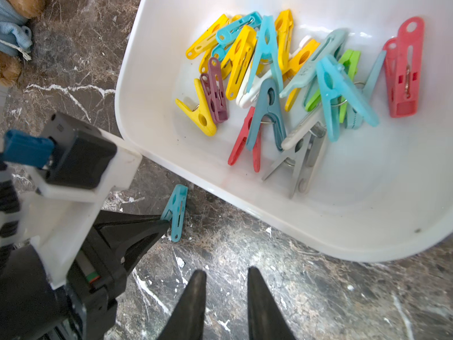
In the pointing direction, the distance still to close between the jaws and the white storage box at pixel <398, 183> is 55mm.
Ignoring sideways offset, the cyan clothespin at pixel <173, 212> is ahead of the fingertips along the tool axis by 104mm.
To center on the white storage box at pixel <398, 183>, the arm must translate right.
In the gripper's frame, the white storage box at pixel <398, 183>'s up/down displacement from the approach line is 20mm up.
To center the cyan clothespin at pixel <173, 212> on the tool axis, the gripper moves 57mm left and 43mm down.
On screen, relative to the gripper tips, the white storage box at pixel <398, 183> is higher.
